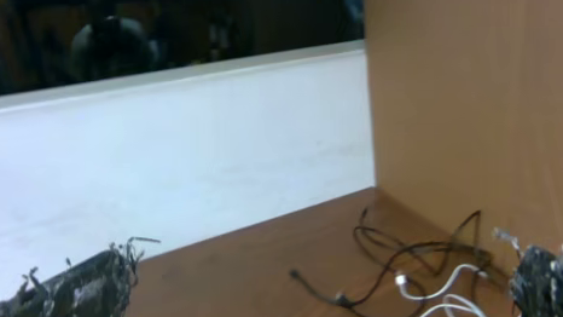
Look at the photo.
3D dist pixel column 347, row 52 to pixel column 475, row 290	57.1 centimeters
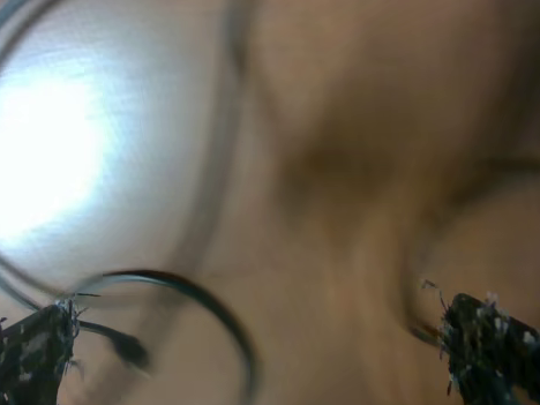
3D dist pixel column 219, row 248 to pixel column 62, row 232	8.3 centimeters
